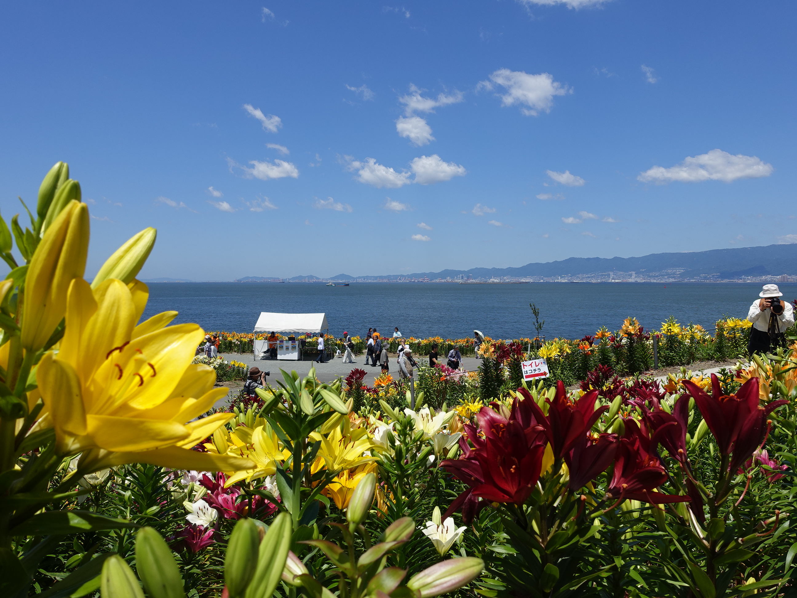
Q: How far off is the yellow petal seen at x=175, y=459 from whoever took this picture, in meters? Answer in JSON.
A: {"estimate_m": 0.340}
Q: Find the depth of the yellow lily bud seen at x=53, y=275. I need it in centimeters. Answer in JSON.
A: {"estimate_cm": 34.2}
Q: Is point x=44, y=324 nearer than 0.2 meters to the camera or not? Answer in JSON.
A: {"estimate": false}
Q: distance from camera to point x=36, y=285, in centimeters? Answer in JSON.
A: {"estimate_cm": 33.4}
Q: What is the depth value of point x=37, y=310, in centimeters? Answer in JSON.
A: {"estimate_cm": 33.5}
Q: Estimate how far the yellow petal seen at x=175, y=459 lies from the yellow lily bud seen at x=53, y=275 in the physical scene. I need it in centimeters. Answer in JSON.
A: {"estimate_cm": 13.6}
